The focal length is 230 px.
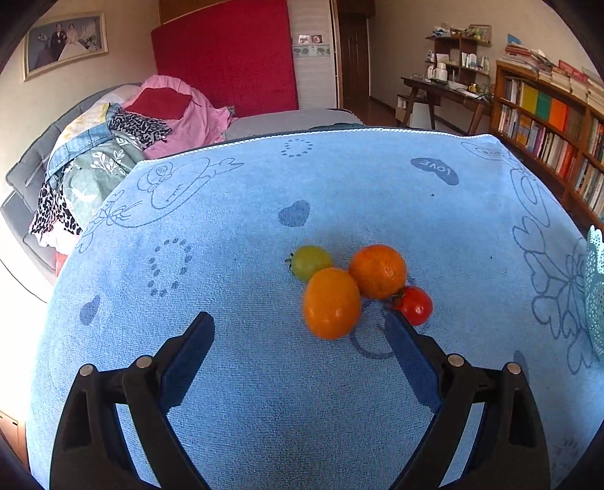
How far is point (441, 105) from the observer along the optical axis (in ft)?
6.27

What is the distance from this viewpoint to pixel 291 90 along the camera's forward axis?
235.1 centimetres

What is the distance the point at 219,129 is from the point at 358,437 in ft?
6.34

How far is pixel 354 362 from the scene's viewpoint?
129mm

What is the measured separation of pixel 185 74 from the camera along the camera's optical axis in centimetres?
204.1

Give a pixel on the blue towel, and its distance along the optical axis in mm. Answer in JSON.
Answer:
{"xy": [245, 396], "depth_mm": 117}

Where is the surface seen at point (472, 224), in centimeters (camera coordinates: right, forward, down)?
(18.3, 19.5, -2.5)

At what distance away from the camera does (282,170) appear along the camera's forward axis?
28.1 cm

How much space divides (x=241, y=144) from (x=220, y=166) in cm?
8.9

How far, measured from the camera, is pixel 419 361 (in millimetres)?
72

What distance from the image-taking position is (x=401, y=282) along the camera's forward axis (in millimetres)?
139

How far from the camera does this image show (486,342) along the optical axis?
0.392ft

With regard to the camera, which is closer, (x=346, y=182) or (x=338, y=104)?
(x=346, y=182)

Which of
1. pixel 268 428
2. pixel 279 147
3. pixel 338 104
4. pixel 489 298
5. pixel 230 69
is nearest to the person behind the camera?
pixel 268 428

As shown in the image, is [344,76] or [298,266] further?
[344,76]

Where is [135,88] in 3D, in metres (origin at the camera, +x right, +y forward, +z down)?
(-1.423, 1.261, -1.394)

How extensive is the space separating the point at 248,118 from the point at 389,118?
2293 mm

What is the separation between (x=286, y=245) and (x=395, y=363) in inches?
4.94
